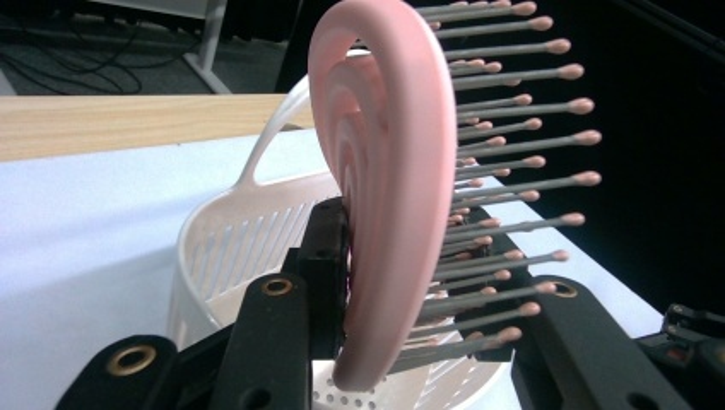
Q1. Now determine: the surface at column 93, row 265 or the surface at column 163, row 204, which is farther from the camera?
A1. surface at column 163, row 204

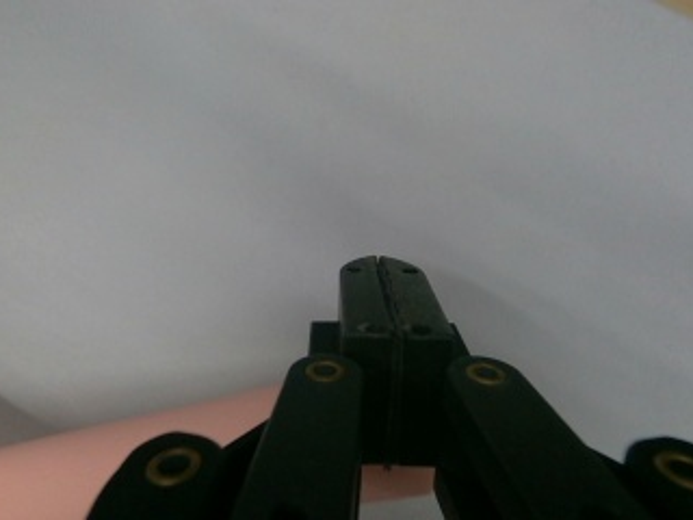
Q2. Now determine: the surface at column 434, row 302 or the surface at column 267, row 284, which is farther from the camera?
A2. surface at column 267, row 284

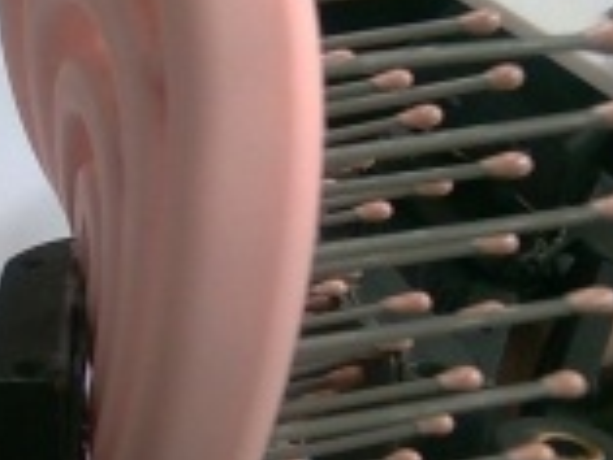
Q3. Now determine: the surface at column 185, row 189 or the surface at column 572, row 91, which is farther from the camera?
A3. surface at column 572, row 91

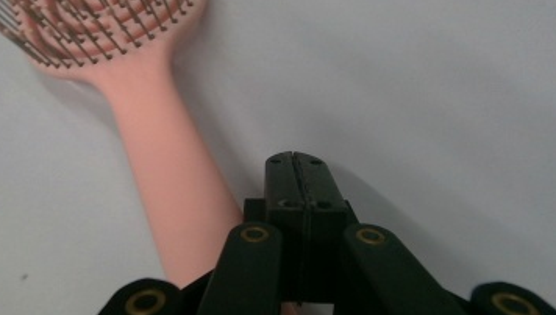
Q4. Now determine: the surface at column 32, row 187 or the pink hairbrush at column 155, row 141, which is farther from the camera?
A4. surface at column 32, row 187

